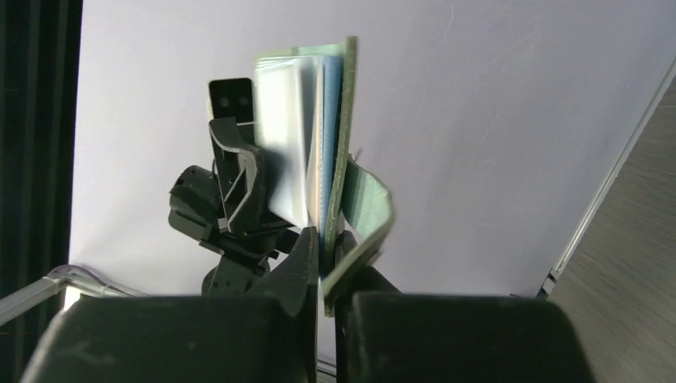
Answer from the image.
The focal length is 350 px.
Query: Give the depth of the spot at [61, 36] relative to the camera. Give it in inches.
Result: 71.5 in
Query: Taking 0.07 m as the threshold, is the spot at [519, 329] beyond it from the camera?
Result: No
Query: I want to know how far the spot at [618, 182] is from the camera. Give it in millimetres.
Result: 487 mm
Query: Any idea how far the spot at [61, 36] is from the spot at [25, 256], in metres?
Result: 1.264 m
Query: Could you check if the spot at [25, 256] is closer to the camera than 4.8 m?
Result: Yes
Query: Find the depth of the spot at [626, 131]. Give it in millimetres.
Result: 565 mm
